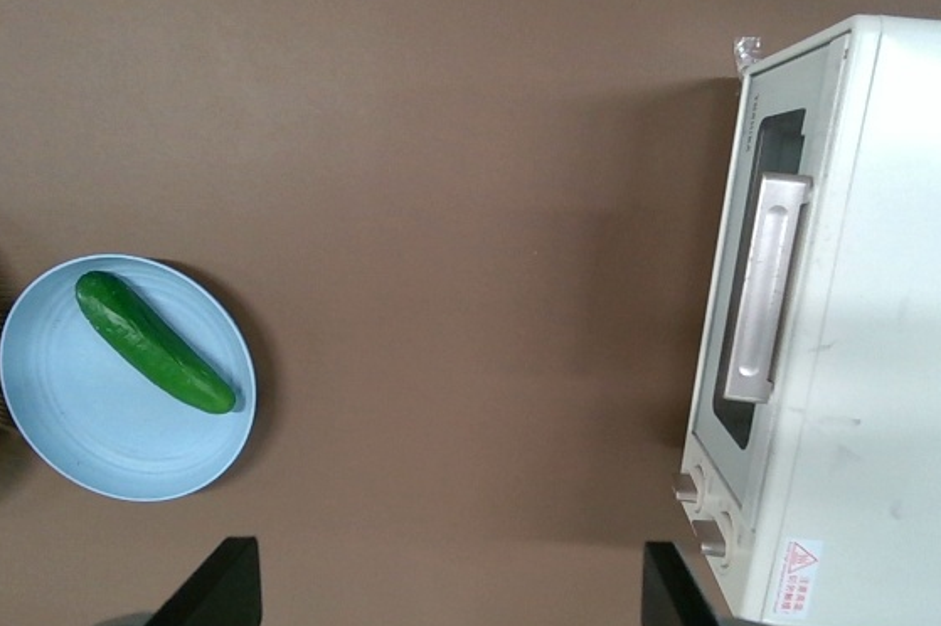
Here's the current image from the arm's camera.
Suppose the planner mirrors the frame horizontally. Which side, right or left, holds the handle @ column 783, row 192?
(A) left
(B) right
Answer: (A)
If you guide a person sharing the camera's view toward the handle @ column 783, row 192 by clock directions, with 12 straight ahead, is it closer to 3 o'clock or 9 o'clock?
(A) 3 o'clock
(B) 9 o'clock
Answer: (A)
